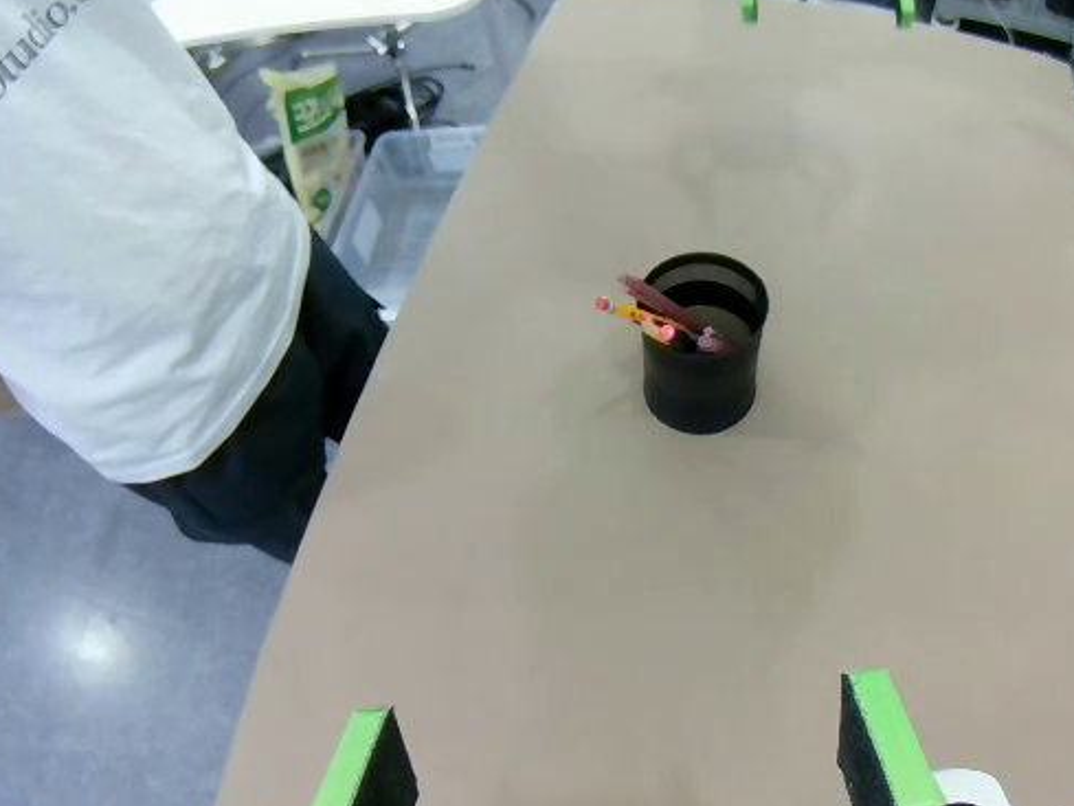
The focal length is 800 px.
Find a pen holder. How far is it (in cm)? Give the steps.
Location: (699, 394)
Edge pixels: (706, 253), (706, 433)
Apparent size = 433 − 253 = 180 px
Actual size ≈ 12.3 cm
Depth = focal length × actual size ÷ apparent size = 800 × 12.3 ÷ 180 = 54.7 cm
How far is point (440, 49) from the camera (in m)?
2.280
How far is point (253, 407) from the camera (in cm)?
75.7
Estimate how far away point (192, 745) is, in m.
1.431
